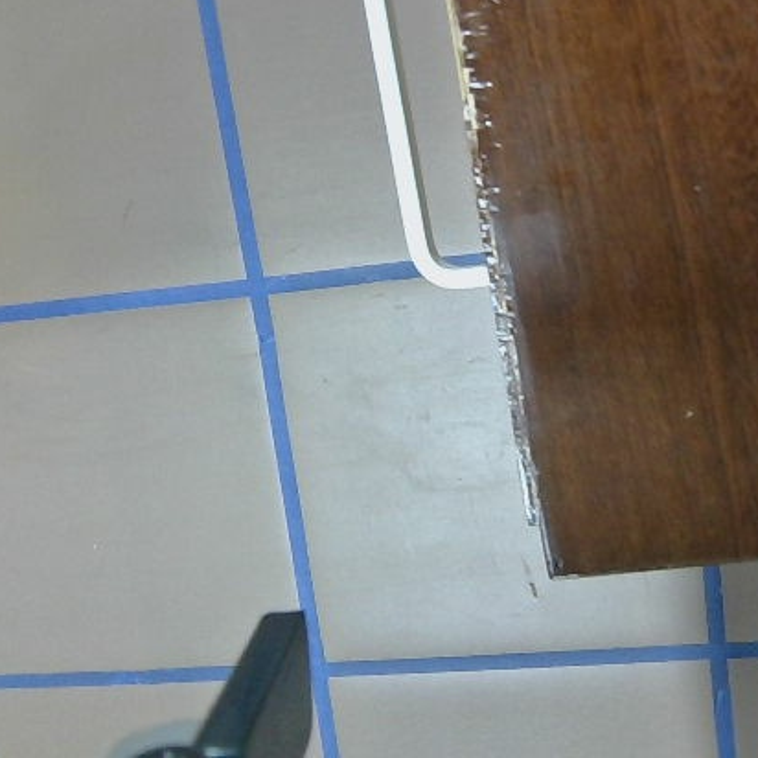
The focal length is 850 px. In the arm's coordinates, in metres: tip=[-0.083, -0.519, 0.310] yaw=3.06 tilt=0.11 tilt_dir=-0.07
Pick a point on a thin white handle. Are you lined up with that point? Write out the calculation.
Thin white handle: at (387, 96)
Going straight down, the gripper lands at: (576, 465)
Error right in the image ≈ -0.106 m
Error up in the image ≈ 0.144 m
Image right, in the arm's axes = (cos(yaw), sin(yaw)) = (cos(3.06), sin(3.06)) = (-0.997, 0.082)
Image up, in the arm's axes = (-sin(yaw), cos(yaw)) = (-0.082, -0.997)
Move = error right · image right + error up · image up = -0.106 · (-0.997, 0.082) + 0.144 · (-0.082, -0.997) = (0.094, -0.152) m
Target = tip + move = (-0.083, -0.519) + (0.094, -0.152) = (0.011, -0.671) m
Distance to move = √(0.094² + (-0.152)²) = 0.179 m
Lined up (within 0.02 m)? 0.179 ≥ 0.02, so no
